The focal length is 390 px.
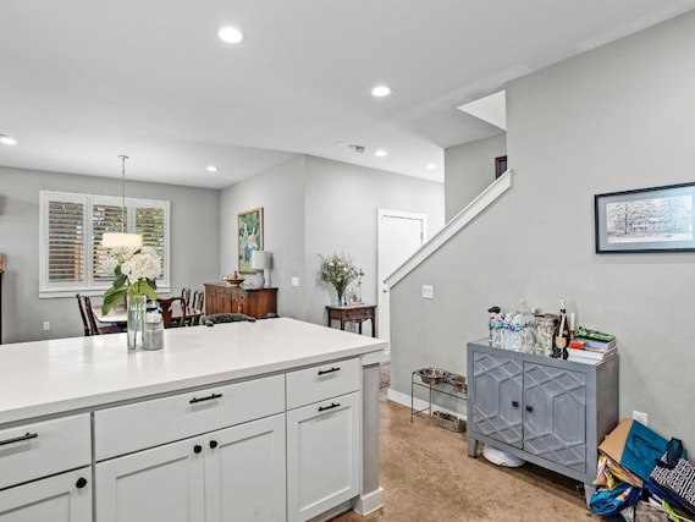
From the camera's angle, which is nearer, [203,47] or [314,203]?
[203,47]

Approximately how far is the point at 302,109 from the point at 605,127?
233 cm

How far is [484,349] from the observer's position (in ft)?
9.04

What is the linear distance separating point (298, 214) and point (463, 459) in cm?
340

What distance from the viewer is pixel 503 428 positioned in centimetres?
264

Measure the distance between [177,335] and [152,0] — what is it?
1807 mm

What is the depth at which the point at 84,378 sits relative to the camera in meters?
1.43

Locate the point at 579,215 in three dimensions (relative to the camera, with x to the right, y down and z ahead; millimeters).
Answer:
(1559, -304, 2705)

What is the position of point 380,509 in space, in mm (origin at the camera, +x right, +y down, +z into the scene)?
(179, 1365, 2167)

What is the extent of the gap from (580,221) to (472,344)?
1.10 metres

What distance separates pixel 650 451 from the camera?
87.7 inches

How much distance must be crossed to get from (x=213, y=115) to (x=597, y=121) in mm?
3111

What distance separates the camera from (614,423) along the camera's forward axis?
2.49 m

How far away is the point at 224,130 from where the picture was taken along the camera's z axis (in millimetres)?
4053

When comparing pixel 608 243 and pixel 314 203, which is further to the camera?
pixel 314 203

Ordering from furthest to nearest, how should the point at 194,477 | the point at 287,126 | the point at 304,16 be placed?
the point at 287,126 > the point at 304,16 > the point at 194,477

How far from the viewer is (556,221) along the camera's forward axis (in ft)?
9.23

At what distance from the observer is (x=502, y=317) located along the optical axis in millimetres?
2810

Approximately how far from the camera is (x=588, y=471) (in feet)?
7.38

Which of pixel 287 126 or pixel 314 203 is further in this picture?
pixel 314 203

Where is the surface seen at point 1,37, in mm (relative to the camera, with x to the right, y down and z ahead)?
(-2128, -1375, 2329)

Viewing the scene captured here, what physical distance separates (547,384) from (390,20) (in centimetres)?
235

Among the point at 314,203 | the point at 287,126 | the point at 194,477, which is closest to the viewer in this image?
the point at 194,477
